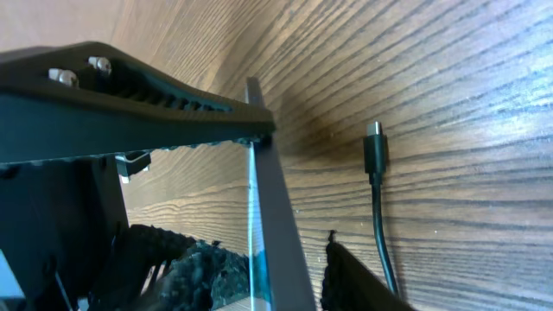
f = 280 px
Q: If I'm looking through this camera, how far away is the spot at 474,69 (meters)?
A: 0.114 m
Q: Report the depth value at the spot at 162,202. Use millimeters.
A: 445 mm
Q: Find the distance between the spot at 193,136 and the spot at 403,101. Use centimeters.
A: 10.6 cm
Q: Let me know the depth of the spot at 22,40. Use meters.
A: 0.556 m
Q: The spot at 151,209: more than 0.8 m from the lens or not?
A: No
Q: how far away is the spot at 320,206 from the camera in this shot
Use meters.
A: 0.188 m
